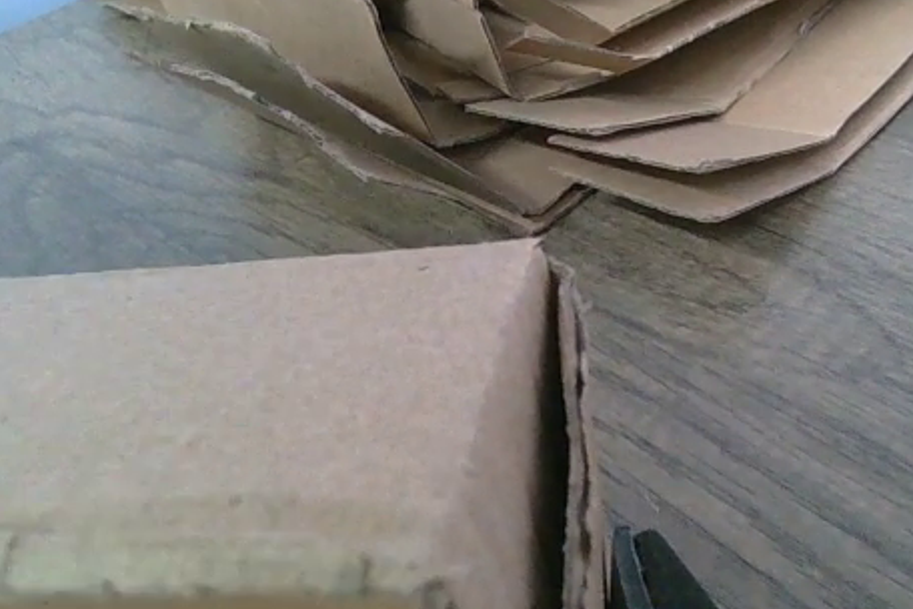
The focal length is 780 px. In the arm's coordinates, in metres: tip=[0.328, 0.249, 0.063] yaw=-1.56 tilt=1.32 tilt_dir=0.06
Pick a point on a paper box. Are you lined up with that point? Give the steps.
Paper box: pixel (203, 479)
Where the gripper would land if lowered straight down: (565, 576)
Error right in the image ≈ -0.015 m
Error up in the image ≈ -0.020 m (as if seen from straight overhead; perspective puts the point's pixel above the landing spot)
Image right, in the arm's axes = (cos(yaw), sin(yaw)) = (cos(-1.56), sin(-1.56)) = (0.011, -1.000)
Image up, in the arm's axes = (-sin(yaw), cos(yaw)) = (1.000, 0.011)
Move = error right × image right + error up × image up = -0.015 × (0.011, -1.000) + (-0.020) × (1.000, 0.011) = (-0.020, 0.015) m
Goal = tip + move = (0.328, 0.249) + (-0.020, 0.015) = (0.308, 0.264) m
Distance to move = √((-0.020)² + 0.015²) = 0.025 m
Lined up (within 0.02 m)? 0.025 ≥ 0.02, so no
